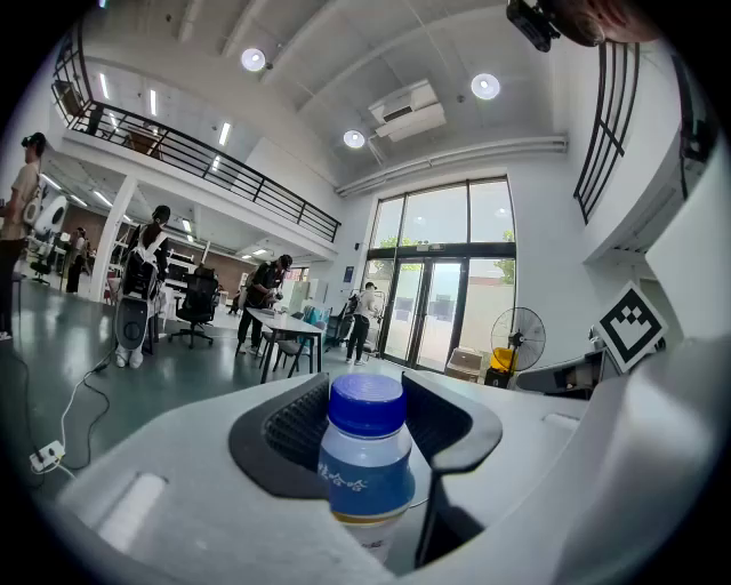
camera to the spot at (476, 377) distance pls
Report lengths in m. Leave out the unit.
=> 1.97
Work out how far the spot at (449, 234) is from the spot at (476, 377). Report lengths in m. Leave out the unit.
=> 2.94
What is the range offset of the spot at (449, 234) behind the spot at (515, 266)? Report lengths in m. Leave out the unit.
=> 0.97
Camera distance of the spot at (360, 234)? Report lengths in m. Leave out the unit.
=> 4.88
